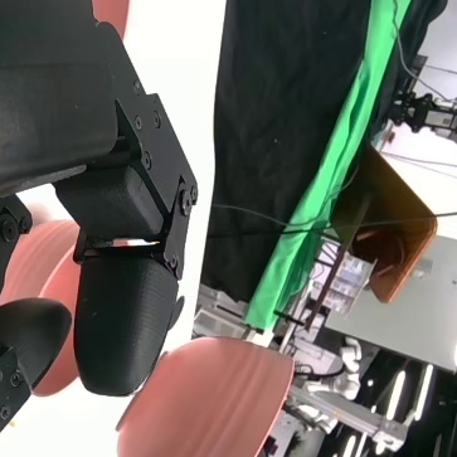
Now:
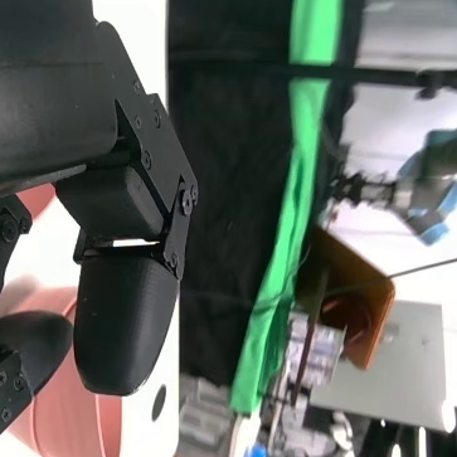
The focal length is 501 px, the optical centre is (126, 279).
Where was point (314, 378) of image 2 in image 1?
[333, 304]
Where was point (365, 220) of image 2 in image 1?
[423, 148]
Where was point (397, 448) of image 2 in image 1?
[402, 375]
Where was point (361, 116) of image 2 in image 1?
[447, 26]
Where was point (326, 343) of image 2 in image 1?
[353, 273]
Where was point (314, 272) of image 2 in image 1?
[355, 197]
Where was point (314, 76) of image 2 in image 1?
out of view
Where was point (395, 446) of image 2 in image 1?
[402, 372]
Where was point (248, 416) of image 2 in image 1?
[261, 331]
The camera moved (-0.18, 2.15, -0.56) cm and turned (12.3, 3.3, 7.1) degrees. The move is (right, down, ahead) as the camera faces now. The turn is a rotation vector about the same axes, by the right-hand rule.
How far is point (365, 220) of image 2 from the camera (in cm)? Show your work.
In image 1: (423, 148)
Lens distortion: small
With the camera's turn undone = (423, 148) rotated by (-12.3, -3.3, -7.1) degrees = (364, 229)
Parallax in y = 229 - 220 = 9 px, too small to triangulate
Depth by eye ≈ 186.9 cm
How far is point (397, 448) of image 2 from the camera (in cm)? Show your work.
In image 1: (402, 375)
Lens distortion: small
With the camera's turn undone = (402, 375) rotated by (-12.3, -3.3, -7.1) degrees = (397, 453)
Parallax in y = 453 - 448 = 5 px, too small to triangulate
Depth by eye ≈ 394.0 cm
